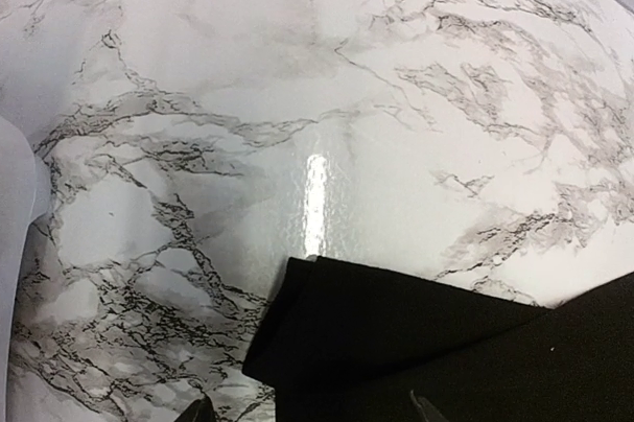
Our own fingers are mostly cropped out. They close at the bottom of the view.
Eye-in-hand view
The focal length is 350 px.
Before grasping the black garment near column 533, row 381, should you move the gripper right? Yes
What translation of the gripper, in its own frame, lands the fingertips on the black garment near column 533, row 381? Right: 0.132 m, down: 0.060 m, forward: 0.052 m
